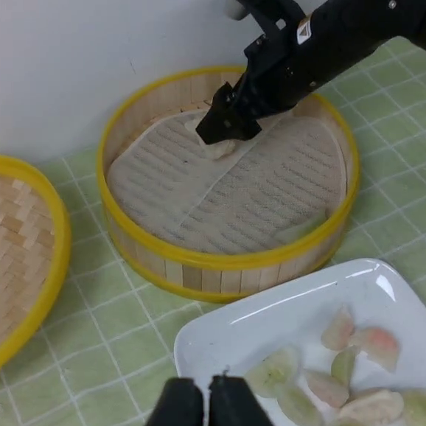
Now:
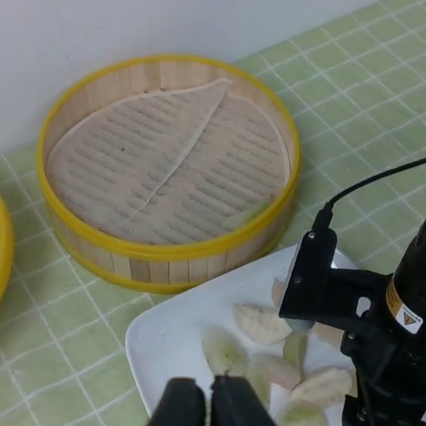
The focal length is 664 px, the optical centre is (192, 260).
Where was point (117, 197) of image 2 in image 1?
[172, 204]
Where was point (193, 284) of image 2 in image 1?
[244, 295]
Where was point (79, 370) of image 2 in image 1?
[127, 373]
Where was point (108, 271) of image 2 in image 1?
[160, 277]
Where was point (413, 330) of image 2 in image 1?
moved
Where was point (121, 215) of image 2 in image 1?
[175, 222]
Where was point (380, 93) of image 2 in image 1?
out of view
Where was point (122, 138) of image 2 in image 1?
[180, 146]
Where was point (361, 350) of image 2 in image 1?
moved
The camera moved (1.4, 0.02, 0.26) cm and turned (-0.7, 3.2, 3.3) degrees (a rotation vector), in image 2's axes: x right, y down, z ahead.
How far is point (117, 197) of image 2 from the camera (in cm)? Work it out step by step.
Same point in image 1: (172, 204)
Lens distortion: small
Corrected for the turn = (172, 204) rotated by (0.7, -3.2, -3.3) degrees = (131, 198)
Shift in x = 131 - 117 = 14 px
Pixels from centre = 131 - 192 = -61 px
Depth = (focal length * move right - pixels from centre * move ahead) / shift = (664 * 1.4 - (-61) * 0.26) / 14 = (929.6 - (-15.86)) / 14 = 945.46 / 14 = 67.5 cm
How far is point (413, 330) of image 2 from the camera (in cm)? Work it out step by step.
Same point in image 1: it moved, so can't triangulate
Depth by eye: about 40.9 cm
